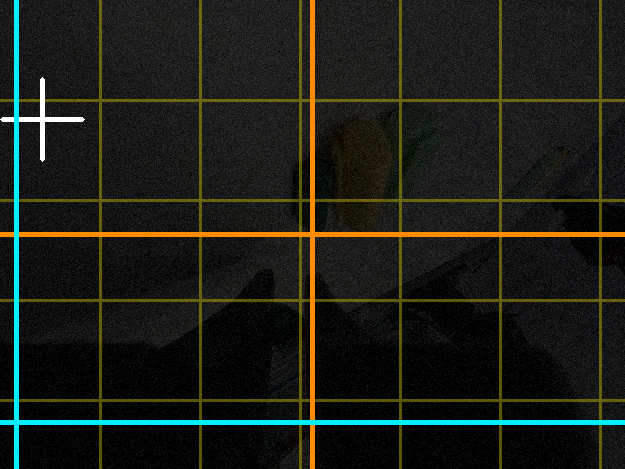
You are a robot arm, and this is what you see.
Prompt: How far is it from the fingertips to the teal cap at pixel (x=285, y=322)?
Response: approx. 0.9 inches

